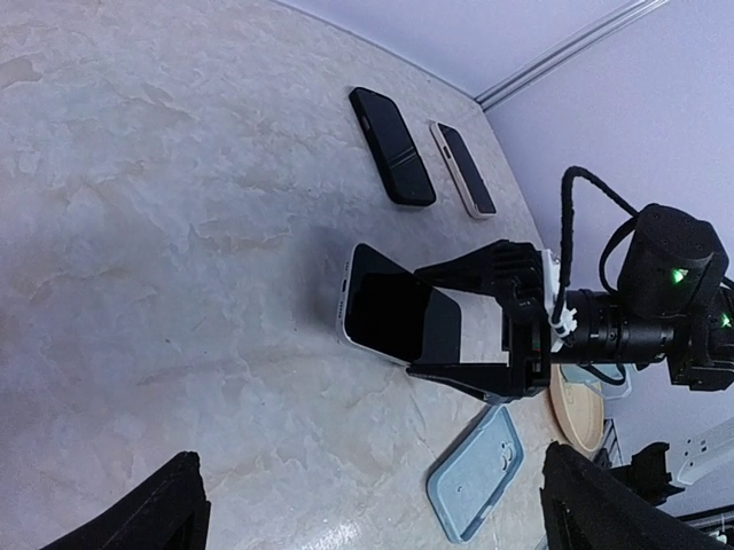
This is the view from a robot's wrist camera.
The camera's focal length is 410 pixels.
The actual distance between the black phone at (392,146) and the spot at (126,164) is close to 0.284 m.
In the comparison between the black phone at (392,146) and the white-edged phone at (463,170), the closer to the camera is the black phone.
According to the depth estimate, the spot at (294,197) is 0.315 m from the camera.
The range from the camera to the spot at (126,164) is 0.221 m.
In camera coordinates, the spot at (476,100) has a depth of 0.829 m.
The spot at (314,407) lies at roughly 0.257 m from the camera.
